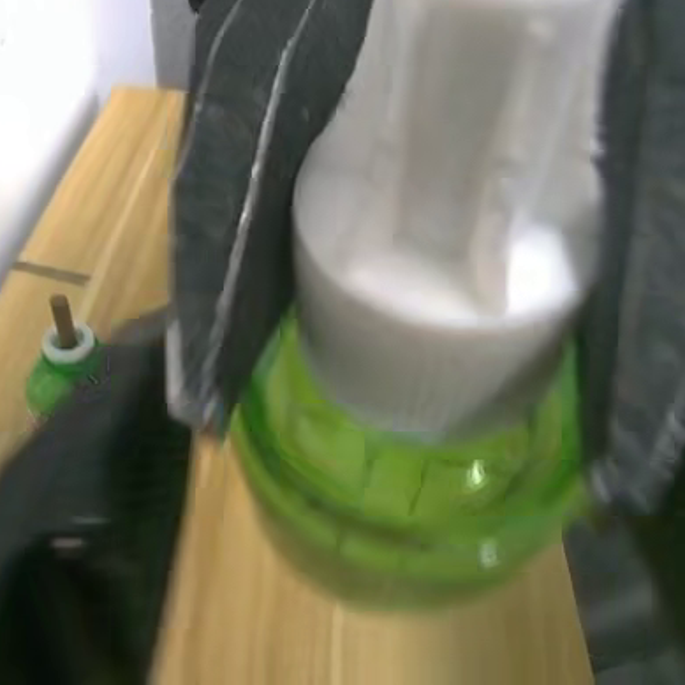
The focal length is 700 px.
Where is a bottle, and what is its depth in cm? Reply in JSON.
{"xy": [404, 430], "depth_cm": 7.5}
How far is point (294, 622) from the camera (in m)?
0.306
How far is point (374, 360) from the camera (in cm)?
6.7
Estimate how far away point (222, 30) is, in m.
0.067
